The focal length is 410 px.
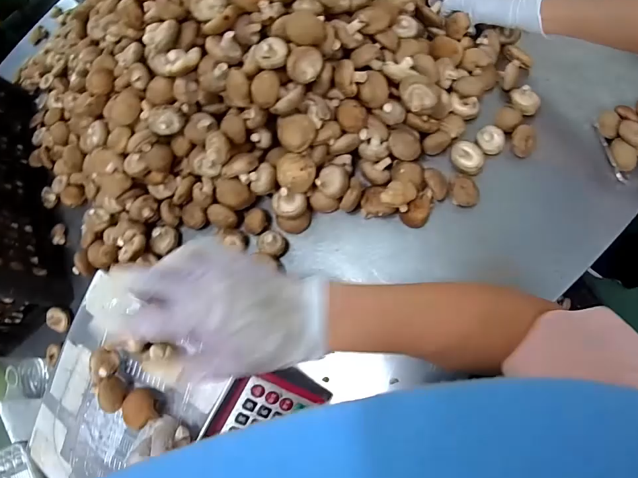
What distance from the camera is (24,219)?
0.547m

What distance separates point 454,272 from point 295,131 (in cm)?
24.1

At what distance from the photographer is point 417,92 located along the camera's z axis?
1.370 feet

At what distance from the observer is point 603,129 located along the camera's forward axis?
1.411 feet

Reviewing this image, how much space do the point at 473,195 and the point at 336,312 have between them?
248 mm

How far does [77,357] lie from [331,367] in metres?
0.319

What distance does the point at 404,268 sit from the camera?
46.5cm

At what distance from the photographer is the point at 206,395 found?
364mm

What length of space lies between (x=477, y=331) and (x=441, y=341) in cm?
3.0

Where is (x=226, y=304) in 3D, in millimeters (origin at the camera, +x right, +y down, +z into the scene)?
(-64, 45, 273)

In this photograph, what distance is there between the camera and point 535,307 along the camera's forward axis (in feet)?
1.005

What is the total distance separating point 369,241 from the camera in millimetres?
481

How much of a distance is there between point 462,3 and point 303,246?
1.324ft

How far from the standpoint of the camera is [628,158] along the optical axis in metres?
0.406

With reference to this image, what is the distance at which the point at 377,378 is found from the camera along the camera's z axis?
1.591ft

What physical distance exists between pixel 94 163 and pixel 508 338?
56.4cm

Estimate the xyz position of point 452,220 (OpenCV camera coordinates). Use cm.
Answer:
(15.9, -2.4, 46.7)

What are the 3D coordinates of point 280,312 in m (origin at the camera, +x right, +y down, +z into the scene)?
(-0.027, 0.053, 0.288)
